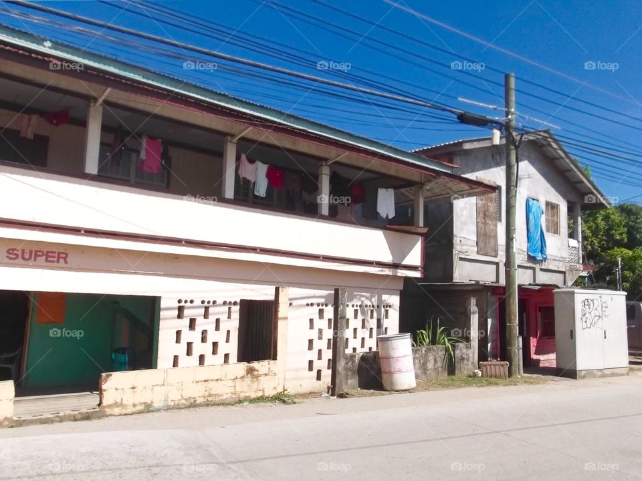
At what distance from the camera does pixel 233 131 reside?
11.4 m

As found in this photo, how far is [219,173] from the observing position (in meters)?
13.7

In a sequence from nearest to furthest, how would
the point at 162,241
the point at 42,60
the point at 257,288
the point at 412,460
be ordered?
the point at 412,460
the point at 42,60
the point at 162,241
the point at 257,288

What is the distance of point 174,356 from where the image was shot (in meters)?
10.2

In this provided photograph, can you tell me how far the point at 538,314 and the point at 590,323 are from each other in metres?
3.07

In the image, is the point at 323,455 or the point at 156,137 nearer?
the point at 323,455

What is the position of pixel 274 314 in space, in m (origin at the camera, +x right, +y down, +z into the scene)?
(-0.91, 1.47, 10.77)

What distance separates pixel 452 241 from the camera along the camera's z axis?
16562 mm

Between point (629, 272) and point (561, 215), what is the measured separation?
622cm

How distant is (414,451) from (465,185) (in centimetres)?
942

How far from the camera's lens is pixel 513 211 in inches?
564

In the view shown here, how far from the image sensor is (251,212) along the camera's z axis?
11555mm

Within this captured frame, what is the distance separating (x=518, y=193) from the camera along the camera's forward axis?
63.2ft

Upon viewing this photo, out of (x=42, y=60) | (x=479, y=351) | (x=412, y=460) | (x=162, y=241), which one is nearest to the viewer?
(x=412, y=460)

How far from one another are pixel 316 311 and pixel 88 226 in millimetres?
5607

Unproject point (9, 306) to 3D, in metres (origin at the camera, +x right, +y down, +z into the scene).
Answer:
(-6.50, 1.37, 11.39)

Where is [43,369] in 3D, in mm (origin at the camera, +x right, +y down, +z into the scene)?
(-5735, 2657, 11289)

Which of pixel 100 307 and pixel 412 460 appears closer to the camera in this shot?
pixel 412 460

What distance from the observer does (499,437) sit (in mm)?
7719

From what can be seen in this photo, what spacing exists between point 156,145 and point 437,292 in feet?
30.7

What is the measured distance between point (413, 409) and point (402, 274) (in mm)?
5317

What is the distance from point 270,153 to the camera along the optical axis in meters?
13.3

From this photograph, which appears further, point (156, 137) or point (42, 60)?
point (156, 137)
